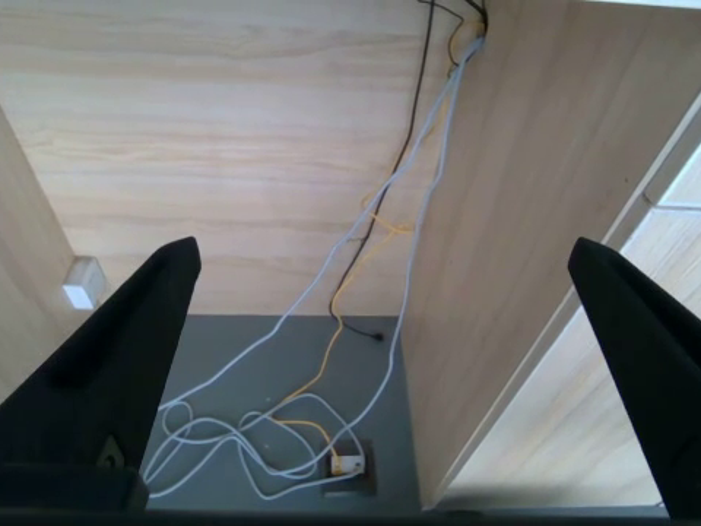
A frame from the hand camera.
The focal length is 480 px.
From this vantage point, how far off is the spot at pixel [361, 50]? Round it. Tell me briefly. The spot at pixel [361, 50] appears at a camera distance of 75 centimetres.
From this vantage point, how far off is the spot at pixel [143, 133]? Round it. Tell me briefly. The spot at pixel [143, 133] appears at a camera distance of 84 centimetres.
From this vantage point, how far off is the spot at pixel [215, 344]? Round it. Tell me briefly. The spot at pixel [215, 344] appears at a camera distance of 112 centimetres.
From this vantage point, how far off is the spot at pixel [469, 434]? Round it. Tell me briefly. The spot at pixel [469, 434] appears at a camera distance of 70 centimetres.
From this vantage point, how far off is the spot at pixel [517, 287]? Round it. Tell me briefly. The spot at pixel [517, 287] appears at a camera distance of 56 centimetres.
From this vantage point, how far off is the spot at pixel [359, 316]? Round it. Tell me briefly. The spot at pixel [359, 316] appears at a camera distance of 119 centimetres.
